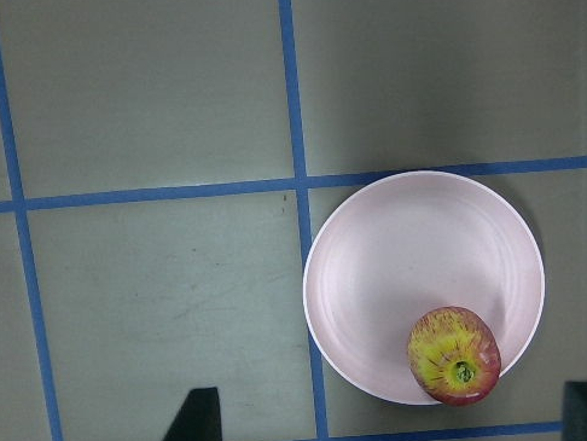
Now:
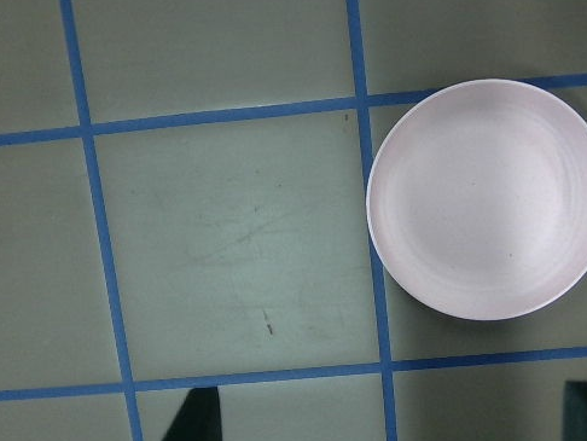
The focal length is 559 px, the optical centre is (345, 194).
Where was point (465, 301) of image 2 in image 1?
[401, 382]
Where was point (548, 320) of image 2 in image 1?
[484, 399]
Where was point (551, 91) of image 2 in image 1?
[485, 180]
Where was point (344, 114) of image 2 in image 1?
[283, 194]
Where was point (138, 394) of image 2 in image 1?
out of view
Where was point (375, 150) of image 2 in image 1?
[313, 231]
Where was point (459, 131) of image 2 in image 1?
[397, 215]
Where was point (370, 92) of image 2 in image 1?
[309, 174]
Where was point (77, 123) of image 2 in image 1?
[10, 198]
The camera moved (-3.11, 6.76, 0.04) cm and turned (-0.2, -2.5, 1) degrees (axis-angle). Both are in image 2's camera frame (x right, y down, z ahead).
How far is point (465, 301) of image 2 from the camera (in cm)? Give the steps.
Match in image 1: (401, 382)
Lens distortion: small
Corrected for the turn = (401, 382) rotated by (0.2, 2.5, -1) degrees = (429, 380)
Parallax in y = 380 - 301 = 79 px
Pixels from centre = 380 - 194 = 186 px
Depth = (focal length * move down - pixels from centre * move ahead) / parallax = (559 * 6.76 - 186 * 0.04) / 79 = (3778.84 - 7.44) / 79 = 3771.4 / 79 = 47.7 cm
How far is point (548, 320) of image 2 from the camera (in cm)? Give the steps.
Match in image 1: (484, 399)
Lens distortion: small
Corrected for the turn = (484, 399) rotated by (0.2, 2.5, -1) degrees = (514, 397)
Parallax in y = 397 - 320 = 77 px
Pixels from centre = 397 - 194 = 203 px
Depth = (focal length * move down - pixels from centre * move ahead) / parallax = (559 * 6.76 - 203 * 0.04) / 77 = (3778.84 - 8.12) / 77 = 3770.72 / 77 = 49.0 cm
